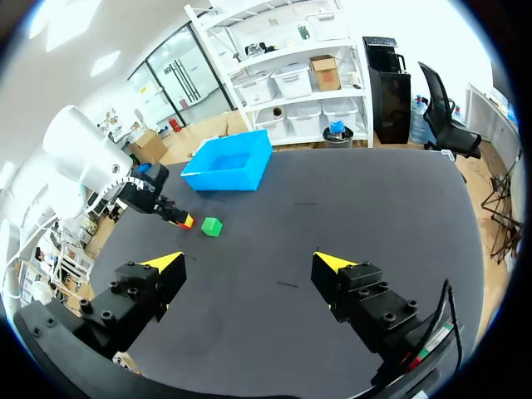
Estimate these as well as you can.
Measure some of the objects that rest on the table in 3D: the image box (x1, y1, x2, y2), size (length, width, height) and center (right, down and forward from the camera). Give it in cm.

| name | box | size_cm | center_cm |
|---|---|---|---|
| green cube | [201, 217, 223, 237] | [3.3, 2.9, 2.7] | [-11.3, 6.3, 36.4] |

